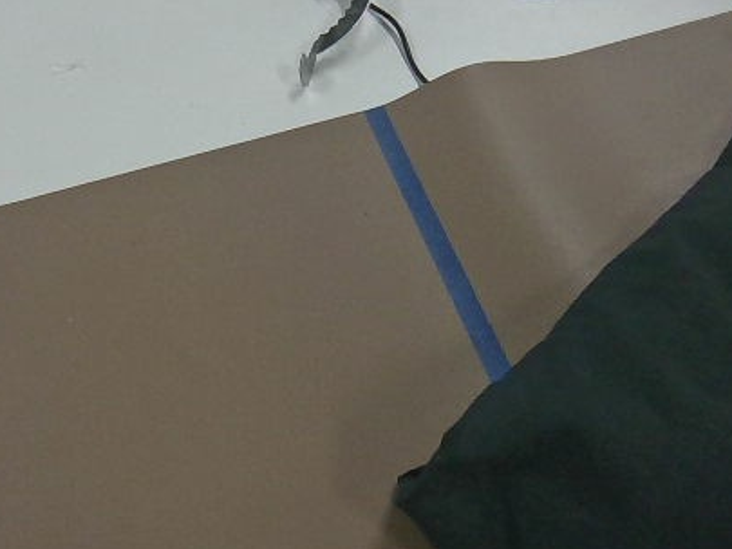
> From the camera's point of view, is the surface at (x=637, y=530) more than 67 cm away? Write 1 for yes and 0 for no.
0
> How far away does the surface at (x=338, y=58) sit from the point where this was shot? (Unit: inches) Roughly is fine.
About 23 in.
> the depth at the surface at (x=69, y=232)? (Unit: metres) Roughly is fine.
About 0.37 m.
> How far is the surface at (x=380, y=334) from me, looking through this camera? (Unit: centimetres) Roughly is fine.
About 35 cm.
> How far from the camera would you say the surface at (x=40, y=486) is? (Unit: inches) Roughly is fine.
About 12 in.
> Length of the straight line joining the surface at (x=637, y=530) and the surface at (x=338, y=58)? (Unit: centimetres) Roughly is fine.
About 38 cm.
